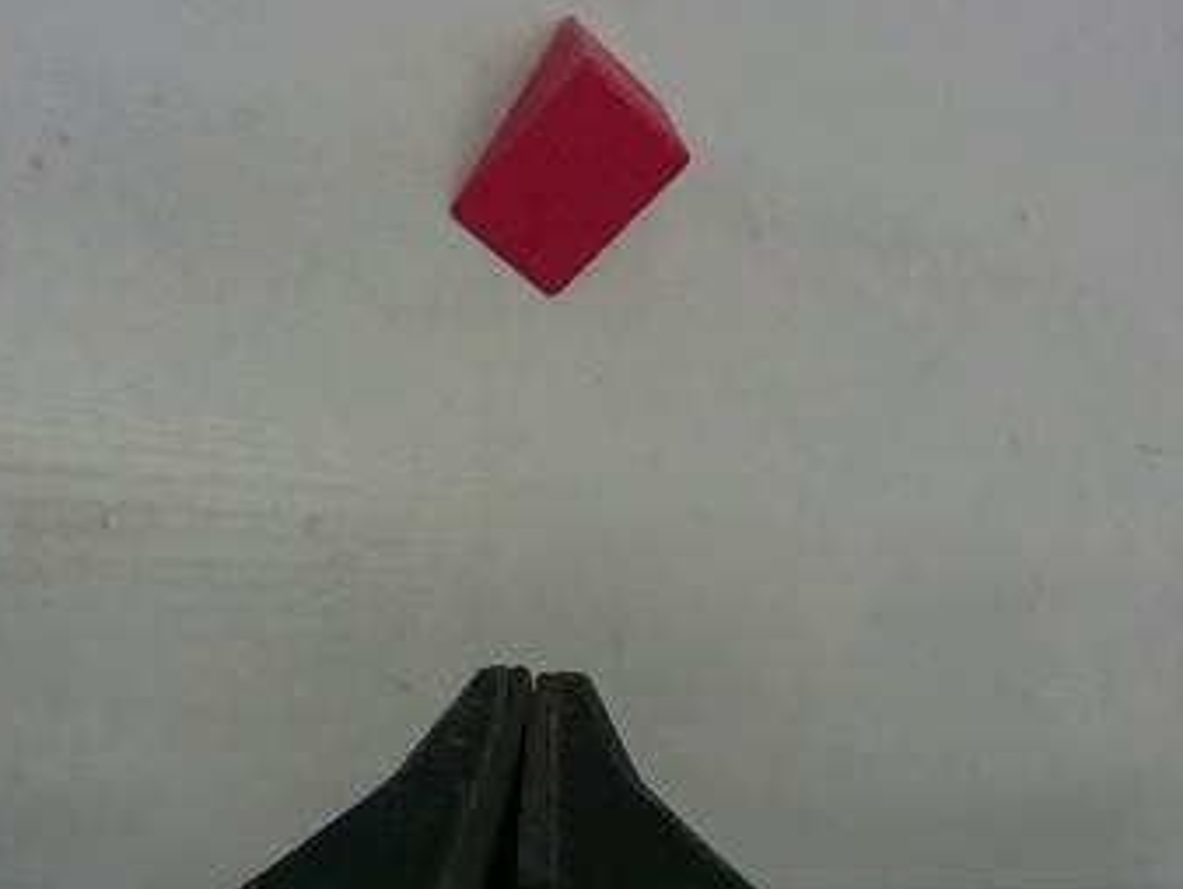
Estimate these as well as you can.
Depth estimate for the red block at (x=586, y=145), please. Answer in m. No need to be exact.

0.27 m

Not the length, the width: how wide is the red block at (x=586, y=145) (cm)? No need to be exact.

4 cm

